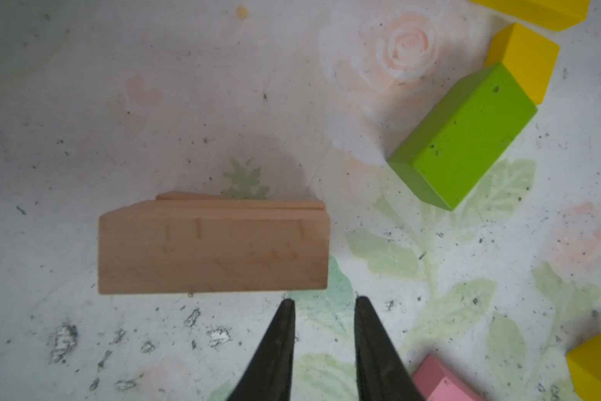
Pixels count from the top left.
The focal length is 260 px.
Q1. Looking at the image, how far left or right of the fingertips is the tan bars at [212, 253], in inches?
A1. Left by 1.5 in

